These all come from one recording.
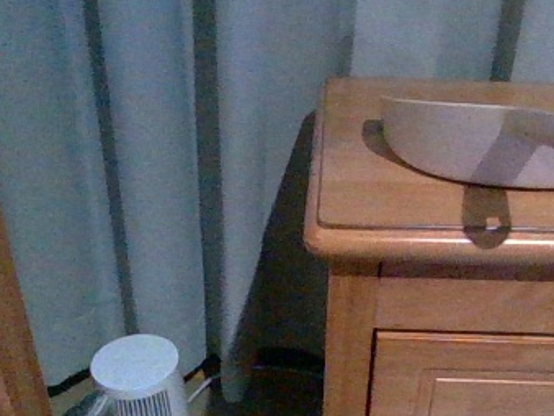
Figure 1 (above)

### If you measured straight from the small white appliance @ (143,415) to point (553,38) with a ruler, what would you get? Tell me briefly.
I get 0.656 metres.

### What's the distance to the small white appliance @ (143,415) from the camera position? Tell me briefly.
Roughly 0.780 metres from the viewpoint.

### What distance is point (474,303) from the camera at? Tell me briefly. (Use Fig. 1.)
I'd estimate 0.481 metres.

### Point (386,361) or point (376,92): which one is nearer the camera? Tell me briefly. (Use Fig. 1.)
point (386,361)

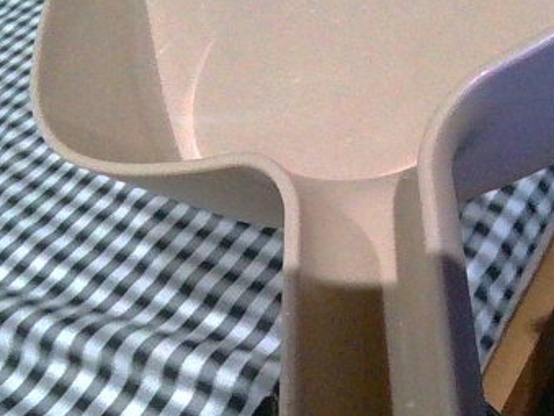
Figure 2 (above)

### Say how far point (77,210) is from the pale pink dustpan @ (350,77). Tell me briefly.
Best guess: 0.272 metres.

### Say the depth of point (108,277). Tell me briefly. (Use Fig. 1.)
0.967 metres from the camera.

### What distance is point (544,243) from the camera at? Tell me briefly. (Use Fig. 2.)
I'd estimate 0.364 metres.

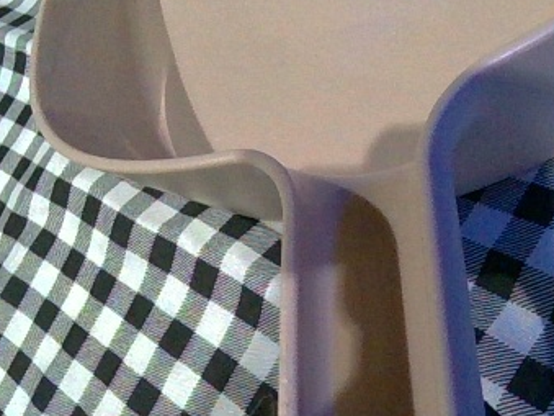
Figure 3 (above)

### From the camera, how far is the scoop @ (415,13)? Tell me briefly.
Its depth is about 0.204 metres.

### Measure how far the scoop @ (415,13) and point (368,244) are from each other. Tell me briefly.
About 0.115 metres.

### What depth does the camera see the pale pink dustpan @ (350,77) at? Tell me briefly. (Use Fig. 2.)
Roughly 0.209 metres.

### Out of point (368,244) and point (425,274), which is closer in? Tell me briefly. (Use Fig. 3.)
That would be point (425,274).

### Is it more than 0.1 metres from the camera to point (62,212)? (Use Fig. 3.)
yes

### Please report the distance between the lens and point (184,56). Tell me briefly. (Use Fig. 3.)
It's about 0.249 metres away.

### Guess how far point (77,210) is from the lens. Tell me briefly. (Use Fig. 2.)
0.430 metres from the camera.

